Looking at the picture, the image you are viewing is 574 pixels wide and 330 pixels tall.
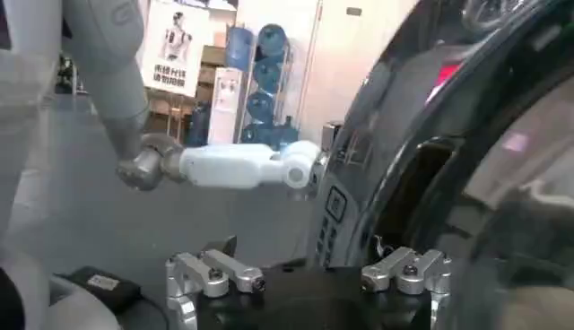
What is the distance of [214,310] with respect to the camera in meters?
0.13

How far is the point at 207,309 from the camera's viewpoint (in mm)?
126

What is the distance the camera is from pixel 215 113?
2464 mm

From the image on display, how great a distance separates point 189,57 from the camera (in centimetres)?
247.3

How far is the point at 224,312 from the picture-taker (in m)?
0.12

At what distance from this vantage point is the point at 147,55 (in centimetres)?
246.1

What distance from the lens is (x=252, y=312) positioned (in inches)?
4.91

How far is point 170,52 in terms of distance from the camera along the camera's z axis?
246.0 centimetres
